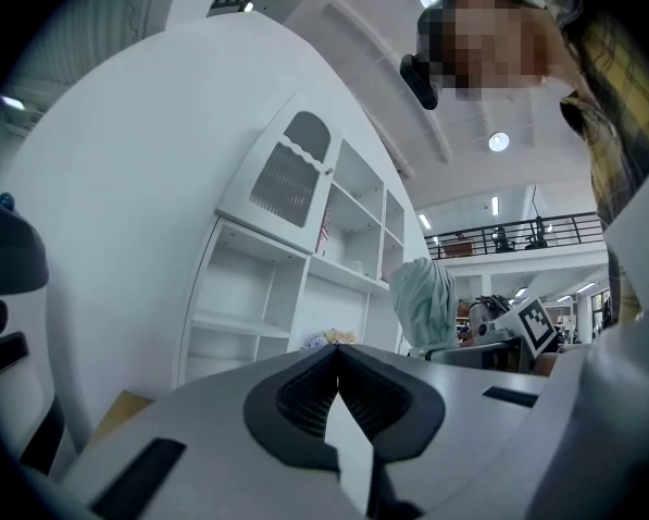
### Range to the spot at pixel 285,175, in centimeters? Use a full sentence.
From the lens, the spot at pixel 285,175 is about 46.9 cm away.

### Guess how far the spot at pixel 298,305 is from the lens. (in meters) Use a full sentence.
The distance between the lens and the spot at pixel 298,305 is 0.470 m.

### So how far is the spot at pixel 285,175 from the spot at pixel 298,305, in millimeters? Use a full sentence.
Between the spot at pixel 285,175 and the spot at pixel 298,305, the distance is 393 mm.

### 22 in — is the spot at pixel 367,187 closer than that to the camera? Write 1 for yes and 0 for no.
0

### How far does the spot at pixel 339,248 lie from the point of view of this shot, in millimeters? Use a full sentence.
From the lens, the spot at pixel 339,248 is about 955 mm away.

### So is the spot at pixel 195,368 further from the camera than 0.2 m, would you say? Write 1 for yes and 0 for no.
1

